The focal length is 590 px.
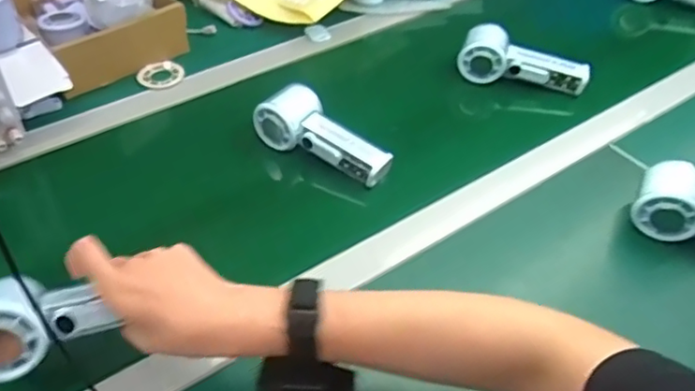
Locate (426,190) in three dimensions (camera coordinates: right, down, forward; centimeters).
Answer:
(13.7, -0.9, 105.8)

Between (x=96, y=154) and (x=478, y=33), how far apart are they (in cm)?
56.1

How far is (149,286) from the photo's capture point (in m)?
0.400

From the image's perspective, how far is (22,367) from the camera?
0.397 m

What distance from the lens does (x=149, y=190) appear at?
34.56 inches

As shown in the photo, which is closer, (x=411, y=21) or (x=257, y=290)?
(x=257, y=290)

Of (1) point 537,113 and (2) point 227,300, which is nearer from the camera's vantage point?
(2) point 227,300

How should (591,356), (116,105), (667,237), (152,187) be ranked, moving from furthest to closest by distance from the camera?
(152,187)
(116,105)
(667,237)
(591,356)

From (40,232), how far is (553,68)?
0.667 meters

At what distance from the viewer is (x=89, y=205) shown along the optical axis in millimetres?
844

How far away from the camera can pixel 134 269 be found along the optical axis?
1.341ft

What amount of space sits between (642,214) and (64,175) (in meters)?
0.723

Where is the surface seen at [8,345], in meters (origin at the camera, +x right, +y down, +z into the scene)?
(-0.233, 0.103, 0.389)

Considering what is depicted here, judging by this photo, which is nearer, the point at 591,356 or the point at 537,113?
the point at 591,356

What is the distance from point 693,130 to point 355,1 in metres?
0.513

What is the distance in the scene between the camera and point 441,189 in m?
1.052

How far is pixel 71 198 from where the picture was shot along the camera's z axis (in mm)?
826

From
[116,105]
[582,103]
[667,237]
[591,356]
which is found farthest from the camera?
[582,103]

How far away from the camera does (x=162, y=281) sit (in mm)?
406

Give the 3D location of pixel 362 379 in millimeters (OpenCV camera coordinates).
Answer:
(10, 135, 438)

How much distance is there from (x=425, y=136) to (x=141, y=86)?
48.1cm

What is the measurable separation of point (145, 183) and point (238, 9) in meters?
0.295

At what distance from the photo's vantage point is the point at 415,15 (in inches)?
37.41
